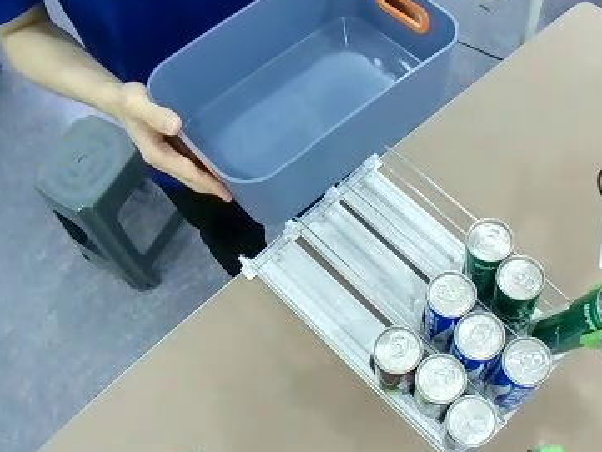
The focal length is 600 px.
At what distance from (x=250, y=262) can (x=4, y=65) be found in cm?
220.4

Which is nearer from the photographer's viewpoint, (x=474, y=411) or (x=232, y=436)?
(x=474, y=411)

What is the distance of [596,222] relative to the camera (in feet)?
2.459

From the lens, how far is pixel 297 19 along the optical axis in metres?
0.659

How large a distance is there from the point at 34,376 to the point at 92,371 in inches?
8.46

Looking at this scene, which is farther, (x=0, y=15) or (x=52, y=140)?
(x=52, y=140)

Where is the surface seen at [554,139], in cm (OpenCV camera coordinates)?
(36.5, -13.2, 81.6)

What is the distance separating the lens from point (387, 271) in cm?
76.2

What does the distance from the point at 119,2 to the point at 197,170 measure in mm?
236

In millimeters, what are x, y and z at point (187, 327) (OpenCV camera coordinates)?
(-151, 132, 778)

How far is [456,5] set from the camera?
220.9 centimetres

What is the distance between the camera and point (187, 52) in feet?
1.946

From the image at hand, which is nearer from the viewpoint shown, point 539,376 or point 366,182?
point 539,376

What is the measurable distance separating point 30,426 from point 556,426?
1.572 meters

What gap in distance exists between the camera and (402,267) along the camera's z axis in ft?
2.493

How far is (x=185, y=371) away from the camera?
2.464ft

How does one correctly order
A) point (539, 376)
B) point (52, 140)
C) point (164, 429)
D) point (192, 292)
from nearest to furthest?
point (539, 376), point (164, 429), point (192, 292), point (52, 140)

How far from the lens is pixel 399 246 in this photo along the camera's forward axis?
0.775 m

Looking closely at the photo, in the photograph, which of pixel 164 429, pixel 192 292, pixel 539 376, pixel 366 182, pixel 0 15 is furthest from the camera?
pixel 192 292

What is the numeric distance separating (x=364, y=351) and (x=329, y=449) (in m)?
0.128

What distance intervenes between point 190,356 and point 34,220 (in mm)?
1495

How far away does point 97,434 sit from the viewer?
28.77 inches

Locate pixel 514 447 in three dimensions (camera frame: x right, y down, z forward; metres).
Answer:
(0.248, 0.260, 0.641)
